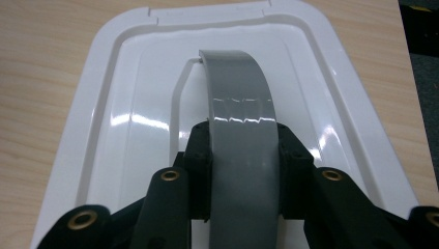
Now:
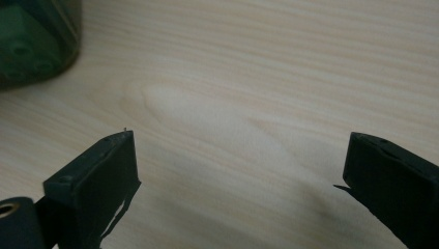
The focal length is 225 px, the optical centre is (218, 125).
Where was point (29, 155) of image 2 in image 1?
out of view
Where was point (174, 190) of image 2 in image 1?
out of view
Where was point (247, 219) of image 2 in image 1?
out of view
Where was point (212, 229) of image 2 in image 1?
out of view
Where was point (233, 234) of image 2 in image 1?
out of view
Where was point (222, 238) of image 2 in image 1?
out of view
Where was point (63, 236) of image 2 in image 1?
on the gripper
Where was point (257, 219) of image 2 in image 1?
out of view
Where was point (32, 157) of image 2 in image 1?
out of view
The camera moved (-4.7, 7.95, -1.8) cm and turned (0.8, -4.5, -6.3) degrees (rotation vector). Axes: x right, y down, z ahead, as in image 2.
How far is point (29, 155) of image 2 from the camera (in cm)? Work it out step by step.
Match in image 1: out of view, so can't triangulate
Depth by eye ≈ 12.0 cm
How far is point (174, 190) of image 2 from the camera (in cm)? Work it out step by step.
Match in image 1: out of view, so can't triangulate
Depth by eye ≈ 11.0 cm
